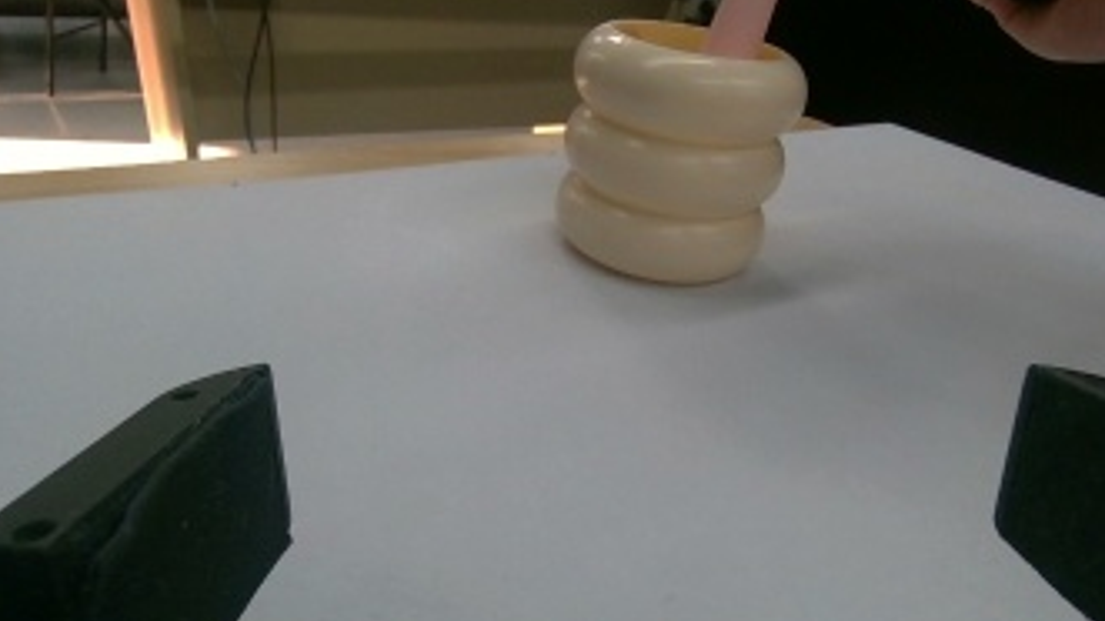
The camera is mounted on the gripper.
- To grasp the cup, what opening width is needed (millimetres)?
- 98 millimeters
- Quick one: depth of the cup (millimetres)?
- 299 millimeters
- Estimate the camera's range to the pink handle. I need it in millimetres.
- 303 millimeters
